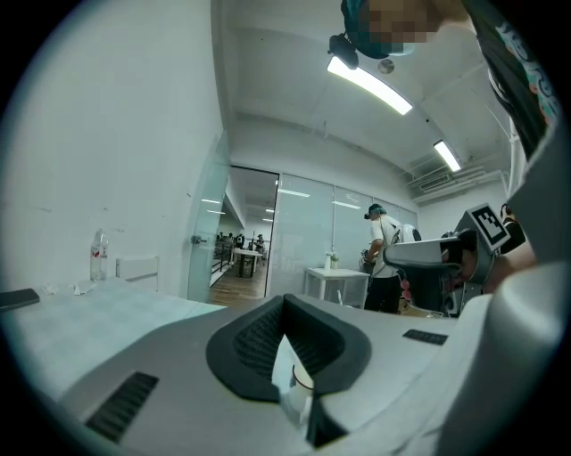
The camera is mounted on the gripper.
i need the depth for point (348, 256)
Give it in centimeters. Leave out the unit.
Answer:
234.1
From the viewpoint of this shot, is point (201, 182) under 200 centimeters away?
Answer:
Yes
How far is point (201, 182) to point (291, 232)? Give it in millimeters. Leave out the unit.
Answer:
1461
